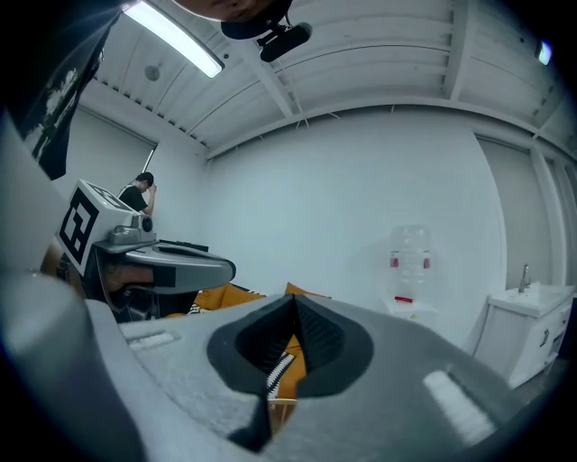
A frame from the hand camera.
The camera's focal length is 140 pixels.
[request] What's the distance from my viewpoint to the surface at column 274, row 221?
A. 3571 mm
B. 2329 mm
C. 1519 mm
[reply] C. 1519 mm
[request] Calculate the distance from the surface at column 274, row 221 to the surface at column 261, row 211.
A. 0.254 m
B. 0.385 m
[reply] A. 0.254 m
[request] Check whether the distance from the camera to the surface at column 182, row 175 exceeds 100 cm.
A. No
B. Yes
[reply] B. Yes
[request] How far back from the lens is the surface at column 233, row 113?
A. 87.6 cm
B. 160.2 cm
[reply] B. 160.2 cm
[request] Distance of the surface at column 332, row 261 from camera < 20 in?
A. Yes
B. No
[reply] B. No
